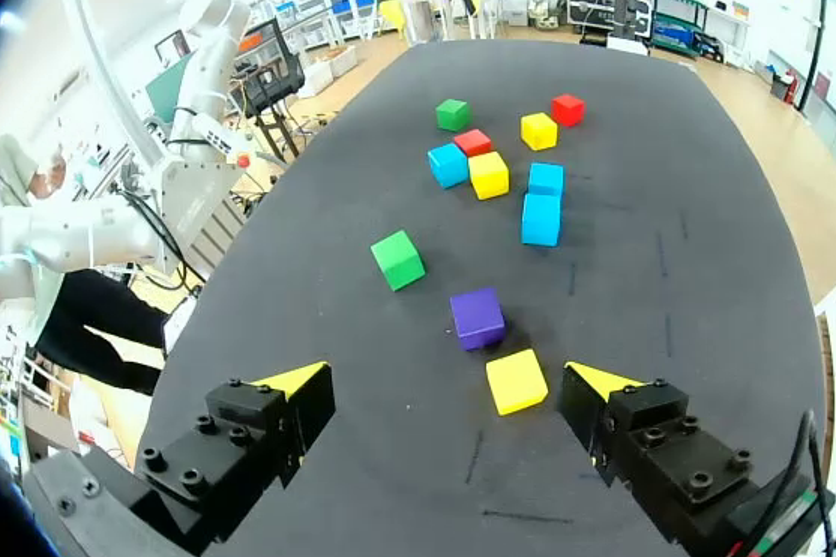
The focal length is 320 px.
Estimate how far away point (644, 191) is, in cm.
28.3
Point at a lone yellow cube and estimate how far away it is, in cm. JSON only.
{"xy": [517, 382], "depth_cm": 17.0}
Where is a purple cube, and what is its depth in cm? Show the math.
Location: (479, 316)
Edges: (471, 291), (486, 346)
Size in the image = sqrt((486 - 471)^2 + (346 - 291)^2) = 57 px
Physical size: about 3.9 cm
Distance from the camera = focal length * physical size / size in the image = 320 * 3.9 / 57 = 21.9 cm
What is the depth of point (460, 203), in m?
0.30
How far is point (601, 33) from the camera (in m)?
2.76
